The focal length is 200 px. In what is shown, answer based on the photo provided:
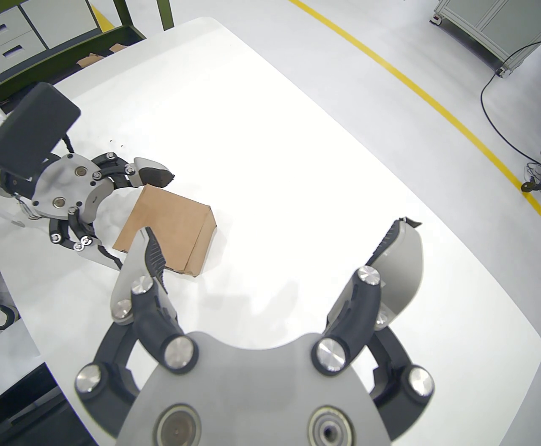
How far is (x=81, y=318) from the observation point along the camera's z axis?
10.37 inches

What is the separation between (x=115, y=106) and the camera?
36.8 cm

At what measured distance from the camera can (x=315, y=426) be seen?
4.4cm

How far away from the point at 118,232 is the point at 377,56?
2108 mm

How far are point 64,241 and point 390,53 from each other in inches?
90.64

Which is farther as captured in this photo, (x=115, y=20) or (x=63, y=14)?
(x=115, y=20)

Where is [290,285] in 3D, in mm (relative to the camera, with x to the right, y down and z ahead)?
(45, 104, 296)

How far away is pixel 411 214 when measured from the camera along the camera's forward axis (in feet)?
1.133

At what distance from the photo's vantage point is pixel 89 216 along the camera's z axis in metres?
0.222

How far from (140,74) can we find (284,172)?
0.352 meters

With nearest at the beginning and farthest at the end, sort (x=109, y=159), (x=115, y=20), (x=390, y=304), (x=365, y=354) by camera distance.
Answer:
1. (x=390, y=304)
2. (x=109, y=159)
3. (x=365, y=354)
4. (x=115, y=20)

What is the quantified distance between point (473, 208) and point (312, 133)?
1403 millimetres

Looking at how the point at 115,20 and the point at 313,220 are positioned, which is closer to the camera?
the point at 313,220

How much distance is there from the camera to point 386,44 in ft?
5.186

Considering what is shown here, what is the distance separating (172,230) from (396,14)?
2.972m

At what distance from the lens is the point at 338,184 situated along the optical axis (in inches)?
13.83

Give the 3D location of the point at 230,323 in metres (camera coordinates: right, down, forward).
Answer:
(-0.039, 0.149, 0.276)

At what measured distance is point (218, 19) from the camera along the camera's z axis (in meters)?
1.515

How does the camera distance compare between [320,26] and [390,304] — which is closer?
[390,304]

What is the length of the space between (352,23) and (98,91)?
2.242m

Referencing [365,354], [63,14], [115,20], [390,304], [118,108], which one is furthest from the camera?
[115,20]

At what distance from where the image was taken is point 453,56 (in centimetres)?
166.4

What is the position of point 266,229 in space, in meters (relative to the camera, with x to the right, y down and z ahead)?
(0.010, 0.022, 0.318)
